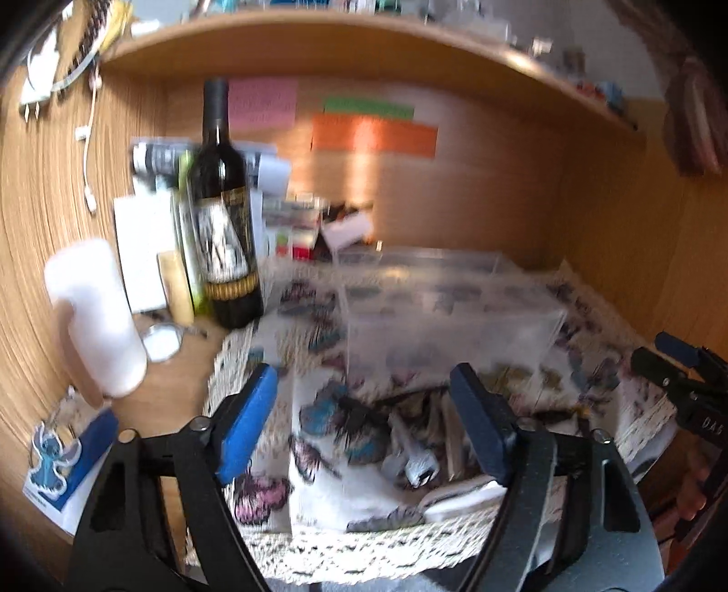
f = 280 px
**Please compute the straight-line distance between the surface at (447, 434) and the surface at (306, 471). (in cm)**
Somewhere around 11.8 centimetres.

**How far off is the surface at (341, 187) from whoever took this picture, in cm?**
About 43.8 centimetres from the camera.

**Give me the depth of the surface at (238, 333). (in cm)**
It's 30.8 centimetres away.

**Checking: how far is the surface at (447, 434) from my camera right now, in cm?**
20.8 centimetres from the camera.

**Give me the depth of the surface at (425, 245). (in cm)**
About 51.1 centimetres from the camera.

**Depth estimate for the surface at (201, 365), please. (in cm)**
Estimated at 26.0 centimetres.

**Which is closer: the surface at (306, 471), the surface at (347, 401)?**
The surface at (306, 471) is nearer the lens.

